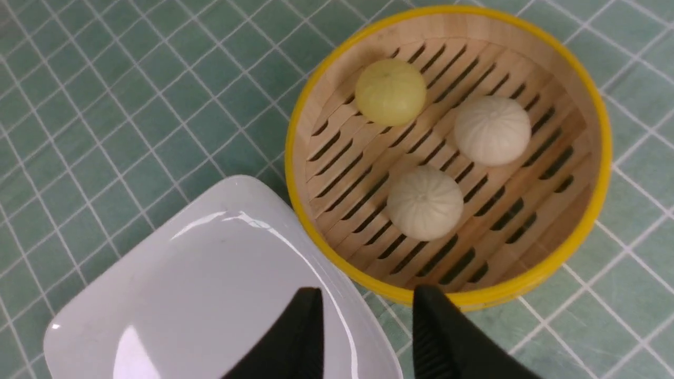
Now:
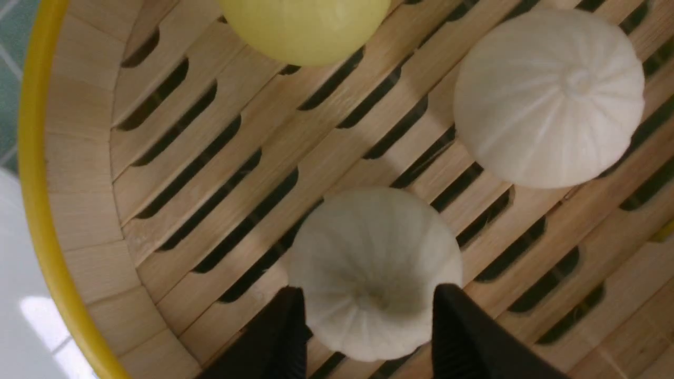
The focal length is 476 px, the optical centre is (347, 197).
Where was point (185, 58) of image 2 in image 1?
[339, 130]
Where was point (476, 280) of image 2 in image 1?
[474, 215]
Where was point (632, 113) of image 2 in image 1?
[522, 127]
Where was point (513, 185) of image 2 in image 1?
[486, 170]
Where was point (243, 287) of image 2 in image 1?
[364, 225]
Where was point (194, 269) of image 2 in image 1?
[341, 219]
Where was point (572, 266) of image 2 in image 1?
[519, 206]
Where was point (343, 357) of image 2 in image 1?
[411, 254]
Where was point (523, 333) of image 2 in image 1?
[497, 237]
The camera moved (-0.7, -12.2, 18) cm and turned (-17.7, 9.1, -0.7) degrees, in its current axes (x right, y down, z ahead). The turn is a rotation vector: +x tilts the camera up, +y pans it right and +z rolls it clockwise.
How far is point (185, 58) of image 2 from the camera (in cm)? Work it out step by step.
Match in image 1: (339, 130)
Lens distortion: small
With the camera's turn undone = (339, 130) rotated by (17.7, -9.1, 0.7) degrees = (259, -36)
Shift in y = -36 - 58 = -94 px
Pixels from centre = -36 - 197 = -233 px
Depth = (focal length · move down - pixels from centre · move ahead) / shift = (476 · (-12.2) - (-233) · 18) / (-94) = (-5807.2 - (-4194)) / (-94) = -1613.2 / (-94) = 17.2 cm
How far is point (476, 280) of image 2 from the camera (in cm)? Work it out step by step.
Match in image 1: (474, 215)
Lens distortion: small
With the camera's turn undone = (474, 215) rotated by (17.7, -9.1, 0.7) degrees = (399, 67)
Shift in y = 67 - 280 = -213 px
Pixels from centre = 67 - 197 = -130 px
Depth = (focal length · move down - pixels from centre · move ahead) / shift = (476 · (-12.2) - (-130) · 18) / (-213) = (-5807.2 - (-2340)) / (-213) = -3467.2 / (-213) = 16.3 cm
